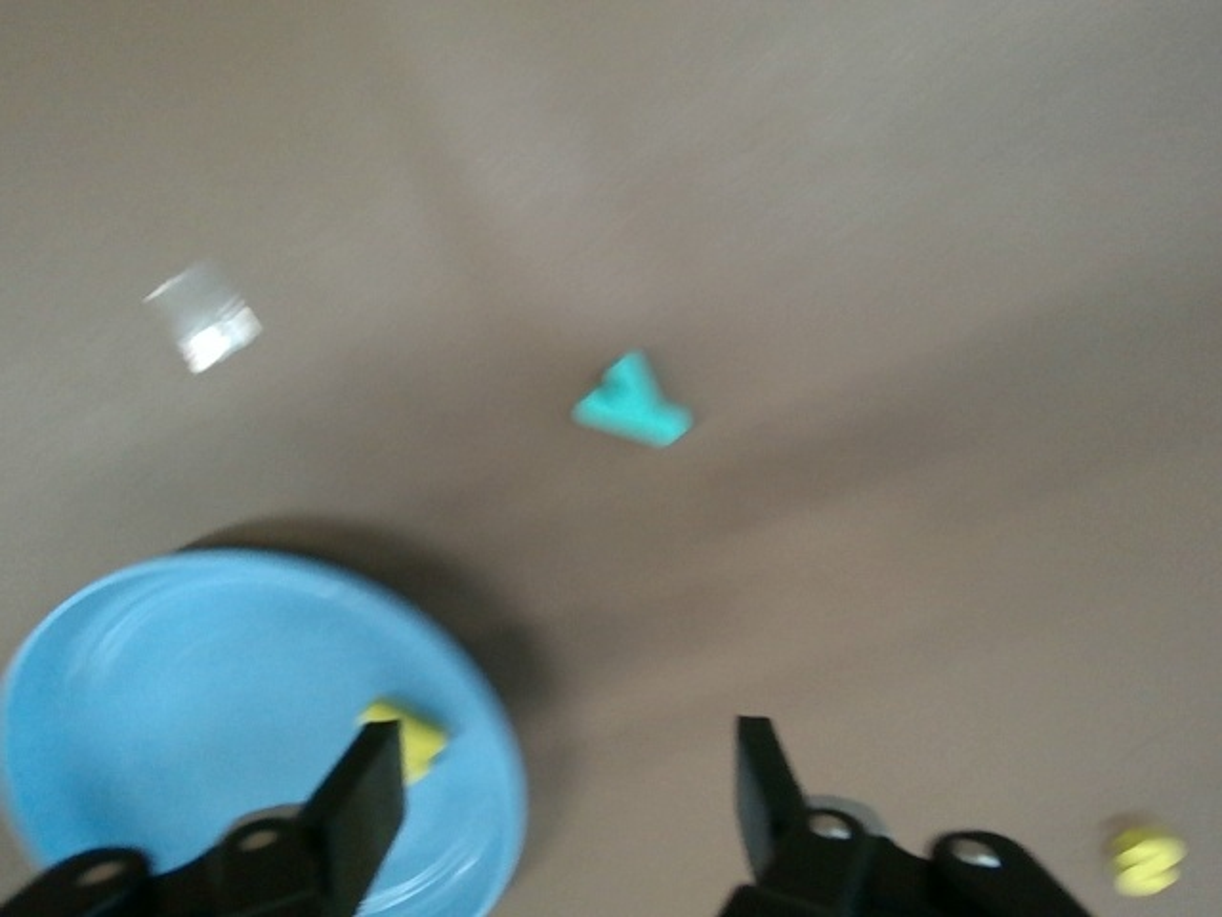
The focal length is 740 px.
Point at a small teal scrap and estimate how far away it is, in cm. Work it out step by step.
Location: (631, 409)
Endpoints: (602, 380), (666, 443)
Span in the image = √((666 − 602)² + (443 − 380)²) = 90 px
Physical span ≈ 3.1 cm
Distance = focal length × physical span / span in the image = 740 × 3.1 / 90 = 25.5 cm
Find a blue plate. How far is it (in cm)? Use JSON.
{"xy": [188, 696], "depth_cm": 28.8}
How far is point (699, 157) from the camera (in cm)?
22.9
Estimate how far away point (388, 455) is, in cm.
26.1
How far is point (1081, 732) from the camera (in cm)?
28.5
